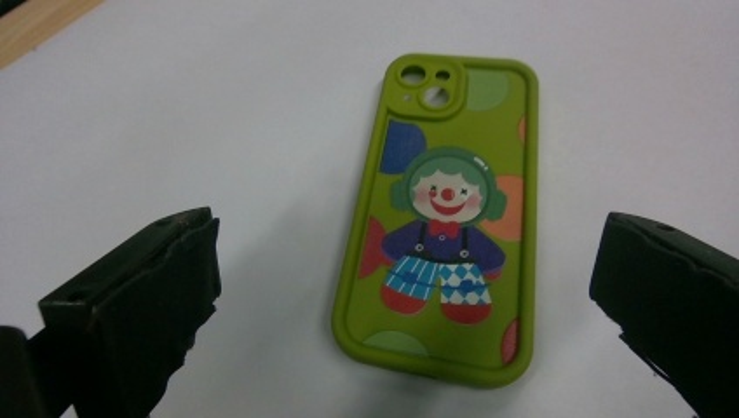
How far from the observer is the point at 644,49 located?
194 mm

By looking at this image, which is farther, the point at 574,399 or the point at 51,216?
the point at 51,216

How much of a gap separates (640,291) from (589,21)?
0.197 m

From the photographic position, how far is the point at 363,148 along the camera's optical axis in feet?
0.623

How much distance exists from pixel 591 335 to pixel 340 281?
99 mm

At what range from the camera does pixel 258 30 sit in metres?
0.234

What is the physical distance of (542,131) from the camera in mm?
182

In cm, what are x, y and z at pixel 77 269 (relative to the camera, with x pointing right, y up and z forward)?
(-14.1, -2.9, 18.2)

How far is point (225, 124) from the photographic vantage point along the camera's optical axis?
207mm

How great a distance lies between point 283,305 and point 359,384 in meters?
0.046

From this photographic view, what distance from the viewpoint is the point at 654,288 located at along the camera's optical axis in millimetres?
62

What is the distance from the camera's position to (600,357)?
141mm

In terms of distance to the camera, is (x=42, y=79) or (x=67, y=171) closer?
(x=67, y=171)

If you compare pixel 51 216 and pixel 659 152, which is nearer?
pixel 659 152

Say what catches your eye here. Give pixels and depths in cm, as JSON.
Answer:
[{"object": "case", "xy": [440, 218], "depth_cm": 15.9}]

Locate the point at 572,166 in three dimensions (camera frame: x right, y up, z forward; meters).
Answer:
(0.093, 0.020, 0.173)

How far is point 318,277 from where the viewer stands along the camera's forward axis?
0.546ft

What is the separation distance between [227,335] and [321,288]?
1.75 inches
